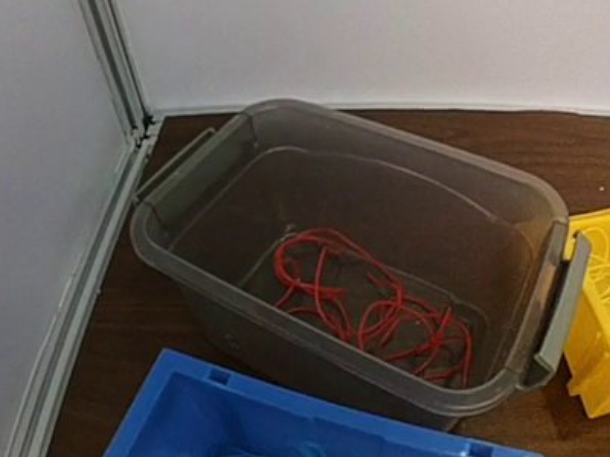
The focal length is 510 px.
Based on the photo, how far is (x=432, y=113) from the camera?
58.1 centimetres

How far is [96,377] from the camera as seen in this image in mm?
375

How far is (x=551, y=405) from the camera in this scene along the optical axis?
338 millimetres

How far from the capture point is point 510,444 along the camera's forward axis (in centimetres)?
32.2

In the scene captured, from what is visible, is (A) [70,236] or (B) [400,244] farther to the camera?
(A) [70,236]

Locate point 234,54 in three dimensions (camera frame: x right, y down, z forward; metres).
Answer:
(-0.082, -0.207, 0.581)

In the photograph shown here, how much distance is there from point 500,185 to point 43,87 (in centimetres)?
41.2

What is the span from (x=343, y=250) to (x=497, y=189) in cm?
15.6

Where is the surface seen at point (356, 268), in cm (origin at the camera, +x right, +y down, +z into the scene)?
(4.3, 3.4, 42.9)

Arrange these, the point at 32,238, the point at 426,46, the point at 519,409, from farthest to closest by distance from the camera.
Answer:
the point at 426,46
the point at 32,238
the point at 519,409

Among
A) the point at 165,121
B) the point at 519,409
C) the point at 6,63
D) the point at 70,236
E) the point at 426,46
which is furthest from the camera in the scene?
the point at 165,121

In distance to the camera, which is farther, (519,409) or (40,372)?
(40,372)

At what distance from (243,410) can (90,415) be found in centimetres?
16.6

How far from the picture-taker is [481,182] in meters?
0.33

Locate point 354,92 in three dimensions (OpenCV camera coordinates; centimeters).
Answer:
(6.2, -16.7, 61.4)

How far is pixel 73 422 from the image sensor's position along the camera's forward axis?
1.143 ft

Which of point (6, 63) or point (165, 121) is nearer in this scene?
point (6, 63)

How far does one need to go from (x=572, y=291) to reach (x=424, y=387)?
99mm

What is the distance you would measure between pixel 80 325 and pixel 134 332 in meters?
0.06

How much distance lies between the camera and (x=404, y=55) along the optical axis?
22.56 inches

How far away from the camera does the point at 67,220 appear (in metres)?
0.49

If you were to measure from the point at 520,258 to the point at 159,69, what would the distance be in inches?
18.75

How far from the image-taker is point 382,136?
349 millimetres
